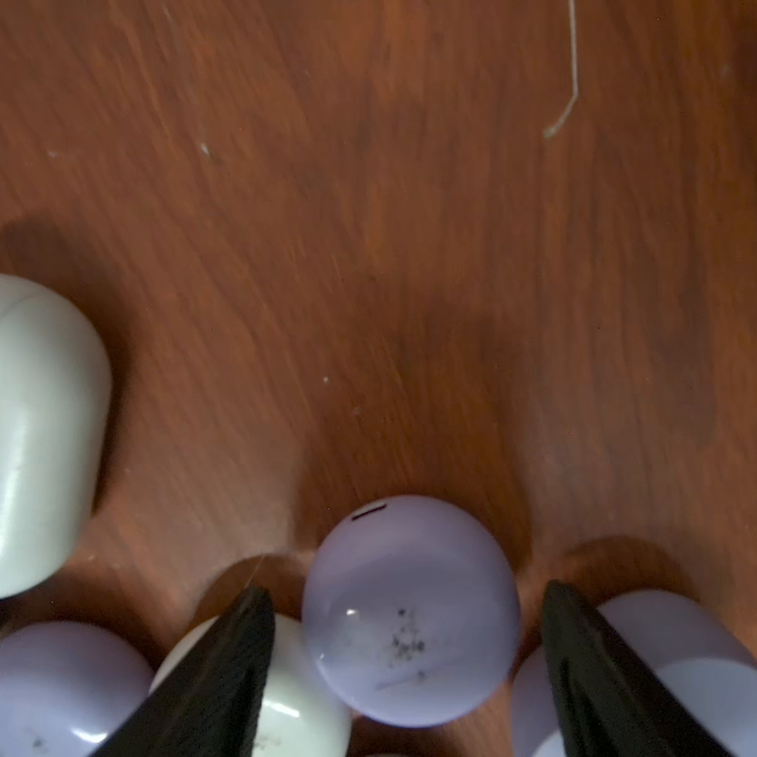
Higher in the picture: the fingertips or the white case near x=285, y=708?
the fingertips

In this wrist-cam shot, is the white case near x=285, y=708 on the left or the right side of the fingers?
left

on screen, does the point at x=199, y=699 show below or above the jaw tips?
below

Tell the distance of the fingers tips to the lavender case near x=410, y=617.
11 mm

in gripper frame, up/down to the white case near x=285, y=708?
down by 16 mm

